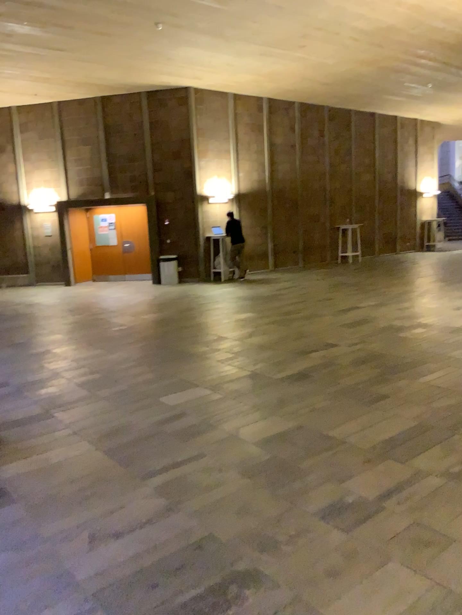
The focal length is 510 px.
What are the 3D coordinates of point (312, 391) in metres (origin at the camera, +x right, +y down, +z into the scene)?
(0.69, 0.75, 4.24)

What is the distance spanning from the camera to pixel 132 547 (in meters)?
2.29

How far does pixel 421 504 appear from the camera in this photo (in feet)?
8.23

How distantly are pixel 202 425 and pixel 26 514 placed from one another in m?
1.36

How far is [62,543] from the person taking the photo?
2.34m

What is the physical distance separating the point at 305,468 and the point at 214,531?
76 cm

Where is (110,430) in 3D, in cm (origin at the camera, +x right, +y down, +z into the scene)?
(-85, 92, 365)

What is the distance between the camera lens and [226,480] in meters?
2.85

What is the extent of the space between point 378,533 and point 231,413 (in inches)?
66.6

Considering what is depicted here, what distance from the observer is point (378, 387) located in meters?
4.27

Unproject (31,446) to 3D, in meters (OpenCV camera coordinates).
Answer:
(-1.33, 0.98, 3.43)

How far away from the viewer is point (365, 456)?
10.00 feet

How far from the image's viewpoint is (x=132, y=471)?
3018mm

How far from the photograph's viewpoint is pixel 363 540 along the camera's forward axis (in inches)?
89.3

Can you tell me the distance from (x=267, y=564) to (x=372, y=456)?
115cm

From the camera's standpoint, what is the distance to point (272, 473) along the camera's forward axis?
2.91 m
